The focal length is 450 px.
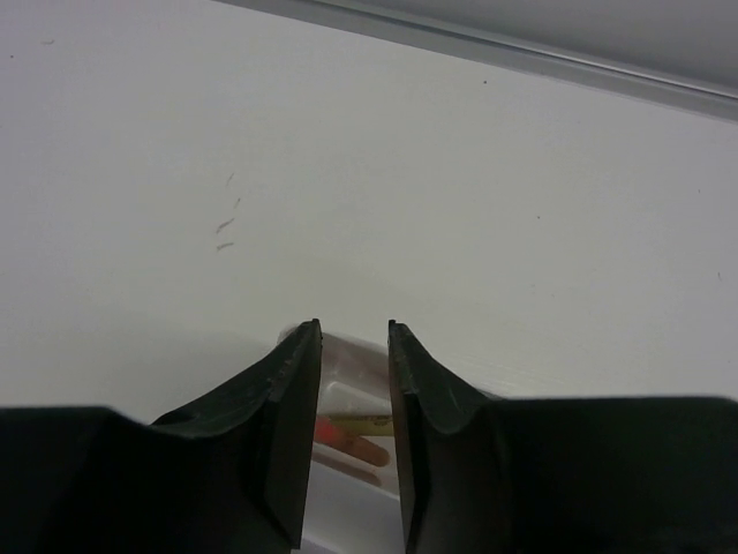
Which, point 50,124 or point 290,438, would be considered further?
point 50,124

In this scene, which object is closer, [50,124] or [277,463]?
[277,463]

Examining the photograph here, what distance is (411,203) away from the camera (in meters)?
0.347

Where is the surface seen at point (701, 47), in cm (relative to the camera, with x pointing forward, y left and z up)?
(39.6, -29.0, 20.3)

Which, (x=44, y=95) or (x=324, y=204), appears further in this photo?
(x=44, y=95)

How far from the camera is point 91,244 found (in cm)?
33.6

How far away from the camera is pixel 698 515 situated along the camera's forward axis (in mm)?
29

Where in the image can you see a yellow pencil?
(367, 426)

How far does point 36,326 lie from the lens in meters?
0.314

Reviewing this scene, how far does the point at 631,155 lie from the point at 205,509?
404 millimetres

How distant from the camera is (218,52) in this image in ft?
1.322

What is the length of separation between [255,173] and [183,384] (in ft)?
0.550

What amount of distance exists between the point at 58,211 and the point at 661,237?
46.1 cm

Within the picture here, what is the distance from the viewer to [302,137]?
14.54 inches

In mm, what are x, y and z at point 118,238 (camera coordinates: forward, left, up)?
(338, 192, 29)

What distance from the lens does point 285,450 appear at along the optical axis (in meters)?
0.088

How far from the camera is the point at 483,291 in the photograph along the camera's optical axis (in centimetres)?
32.2

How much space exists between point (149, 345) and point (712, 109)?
494 millimetres
